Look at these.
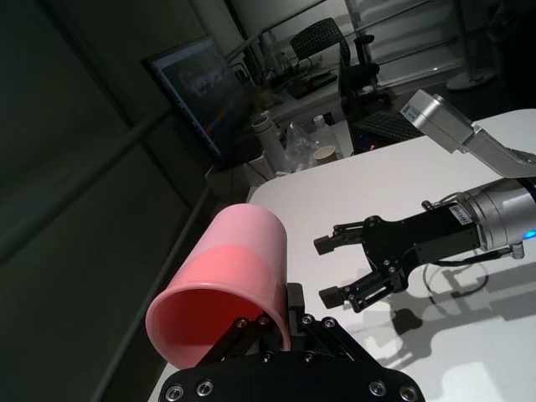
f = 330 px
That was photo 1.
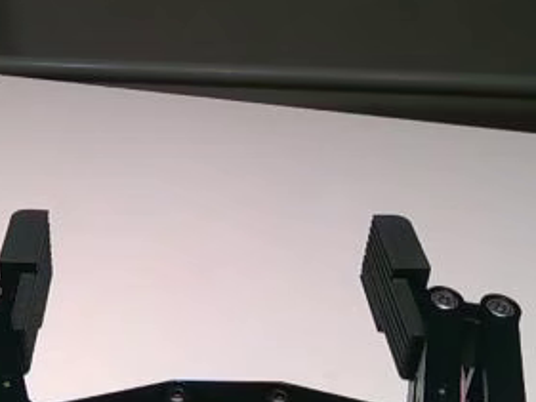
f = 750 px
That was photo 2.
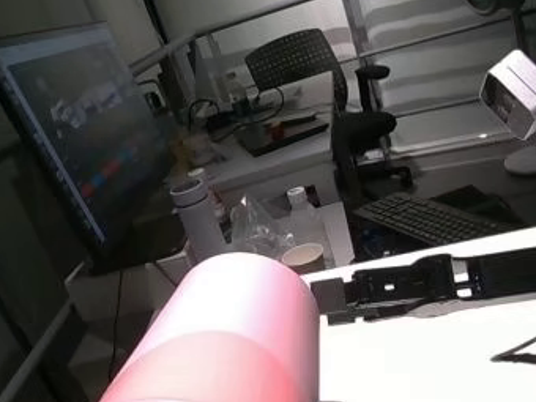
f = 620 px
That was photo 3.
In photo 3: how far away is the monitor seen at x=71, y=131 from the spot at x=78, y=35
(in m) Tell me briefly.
Around 0.308 meters, point to point.
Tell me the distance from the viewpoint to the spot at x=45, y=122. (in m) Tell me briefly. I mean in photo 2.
It's roughly 0.427 meters from the lens.
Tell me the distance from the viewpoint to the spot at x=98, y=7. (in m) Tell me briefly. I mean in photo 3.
2.658 meters from the camera.
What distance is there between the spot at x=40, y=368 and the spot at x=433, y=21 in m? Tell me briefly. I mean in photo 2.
Approximately 0.772 meters.
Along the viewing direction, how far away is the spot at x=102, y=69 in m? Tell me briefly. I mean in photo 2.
It's roughly 0.754 meters from the lens.
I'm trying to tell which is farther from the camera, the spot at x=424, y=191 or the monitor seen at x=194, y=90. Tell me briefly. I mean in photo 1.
The monitor seen at x=194, y=90 is farther.
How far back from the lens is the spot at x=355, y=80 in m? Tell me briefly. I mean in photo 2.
About 0.781 meters from the camera.
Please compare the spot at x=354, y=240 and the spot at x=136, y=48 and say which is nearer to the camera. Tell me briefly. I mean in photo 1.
the spot at x=354, y=240
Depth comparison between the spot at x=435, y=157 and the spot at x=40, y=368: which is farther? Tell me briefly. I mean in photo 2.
That's the spot at x=435, y=157.
